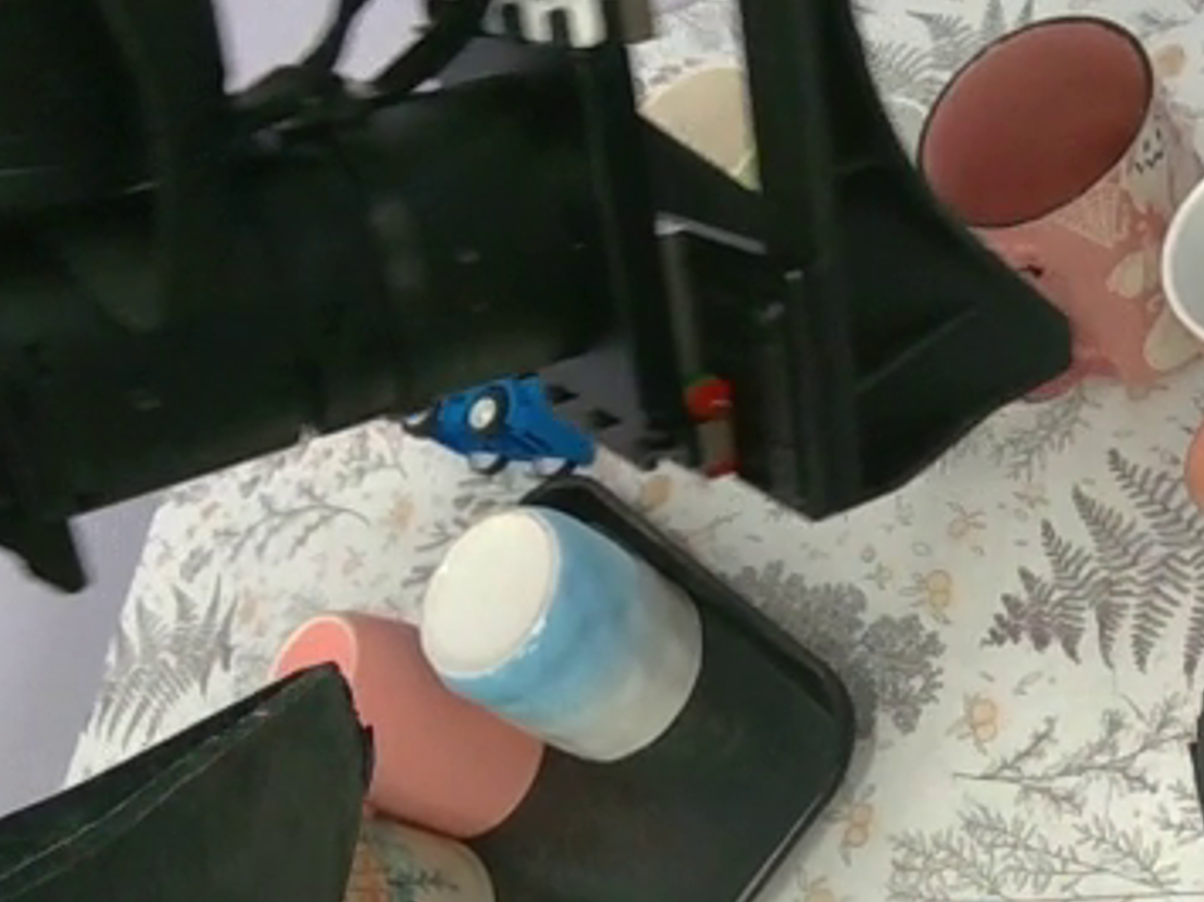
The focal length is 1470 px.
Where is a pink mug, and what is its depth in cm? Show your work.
Pixel: (456, 764)
Edge pixels: (298, 629), (503, 817)
Apparent span = √((503 − 298)² + (817 − 629)²) = 278 px
Physical span ≈ 12.1 cm
Depth = focal length × physical span ÷ apparent span = 1470 × 12.1 ÷ 278 = 64.0 cm
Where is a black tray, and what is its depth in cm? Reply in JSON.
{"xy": [635, 856], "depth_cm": 60.4}
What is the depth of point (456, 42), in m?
0.265
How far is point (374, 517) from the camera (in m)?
0.795
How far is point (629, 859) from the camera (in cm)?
60.4
